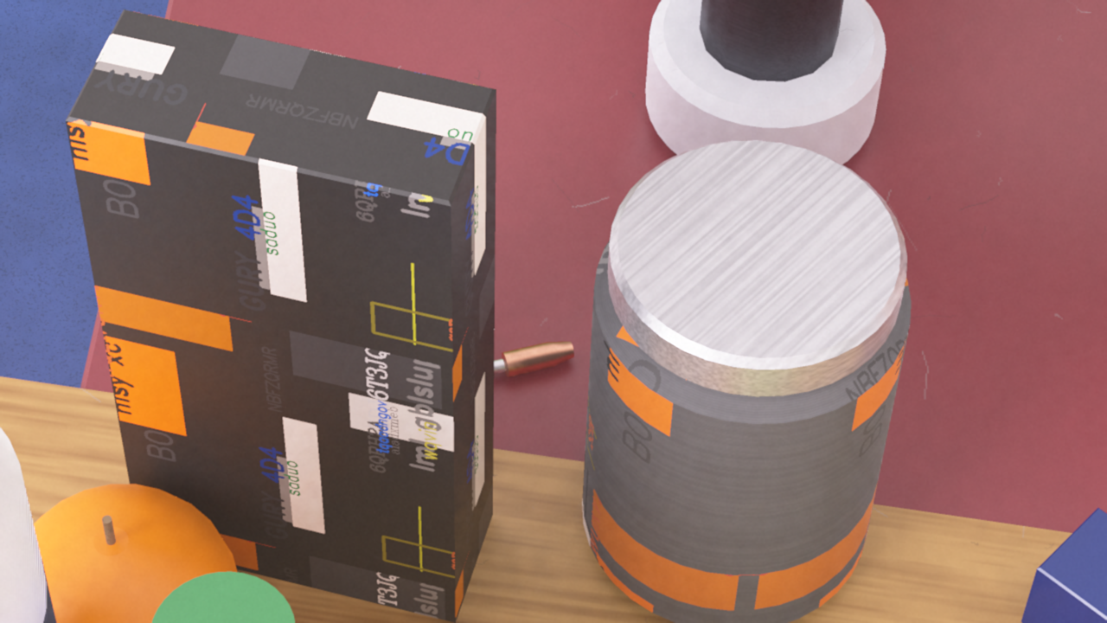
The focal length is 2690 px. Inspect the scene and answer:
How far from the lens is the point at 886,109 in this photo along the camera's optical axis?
2.877 feet

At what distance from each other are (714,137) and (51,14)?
117.0cm

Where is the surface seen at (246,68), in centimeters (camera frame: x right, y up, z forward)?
(-7.2, 5.7, 63.5)

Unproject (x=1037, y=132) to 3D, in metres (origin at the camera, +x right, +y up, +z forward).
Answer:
(0.157, 0.058, 0.872)

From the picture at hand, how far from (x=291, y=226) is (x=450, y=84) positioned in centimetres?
5.0

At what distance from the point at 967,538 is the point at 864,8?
0.183m

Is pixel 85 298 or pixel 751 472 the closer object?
pixel 751 472

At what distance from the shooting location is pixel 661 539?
719 millimetres

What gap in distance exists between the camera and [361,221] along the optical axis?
0.624 meters

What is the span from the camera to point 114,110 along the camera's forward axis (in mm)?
626

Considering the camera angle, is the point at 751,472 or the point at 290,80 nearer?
the point at 290,80

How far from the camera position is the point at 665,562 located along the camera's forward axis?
72.6 cm

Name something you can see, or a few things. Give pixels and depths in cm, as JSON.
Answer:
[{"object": "box", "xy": [298, 301], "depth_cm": 65.4}]

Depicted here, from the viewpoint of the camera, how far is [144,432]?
0.718 metres

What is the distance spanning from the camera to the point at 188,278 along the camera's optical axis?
65.9 centimetres

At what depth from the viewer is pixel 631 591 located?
747 mm

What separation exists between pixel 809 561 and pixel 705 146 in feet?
0.384

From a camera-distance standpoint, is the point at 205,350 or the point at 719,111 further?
the point at 719,111
